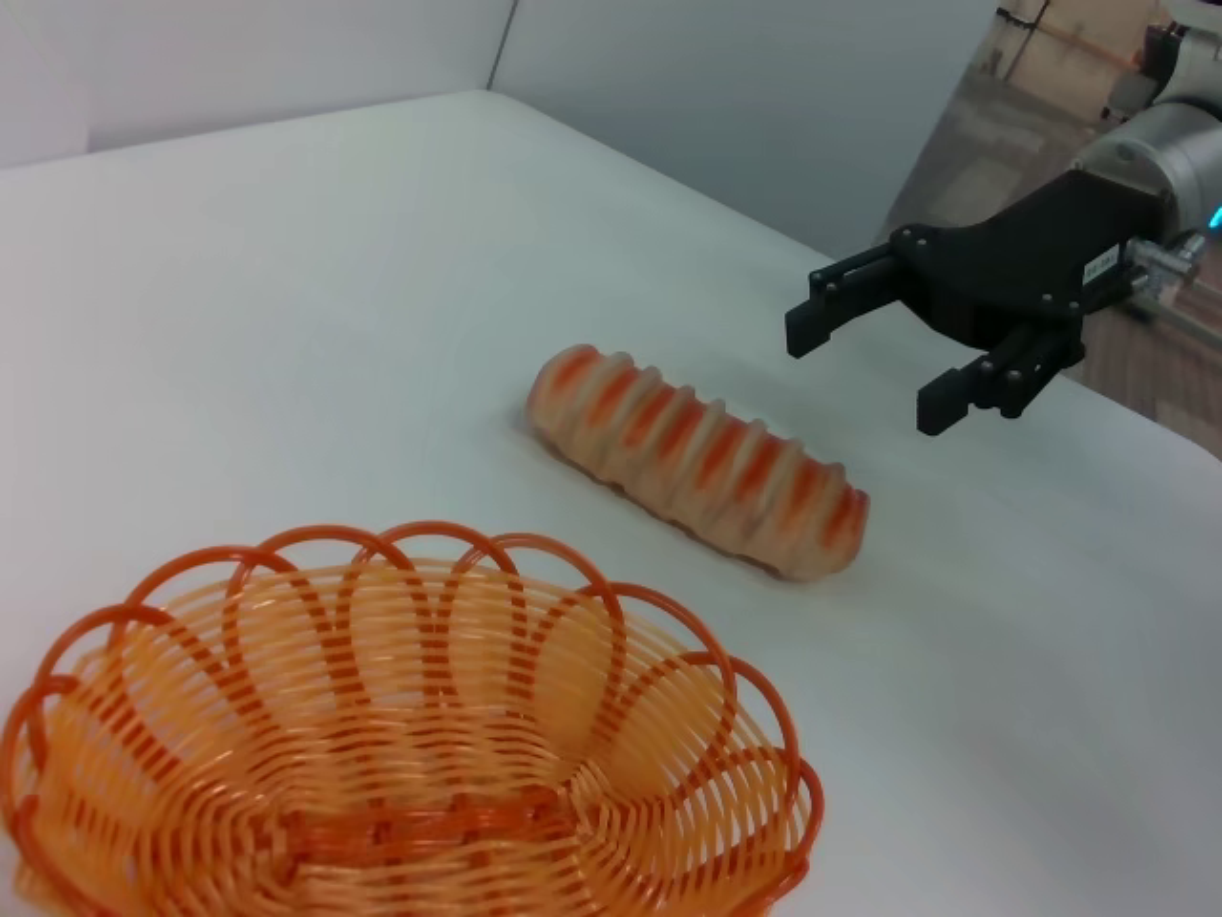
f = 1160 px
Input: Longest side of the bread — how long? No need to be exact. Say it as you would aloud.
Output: Fourteen centimetres
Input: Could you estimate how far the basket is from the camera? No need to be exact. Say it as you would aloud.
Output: Thirty-one centimetres
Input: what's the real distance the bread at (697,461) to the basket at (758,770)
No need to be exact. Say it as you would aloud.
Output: Fifteen centimetres
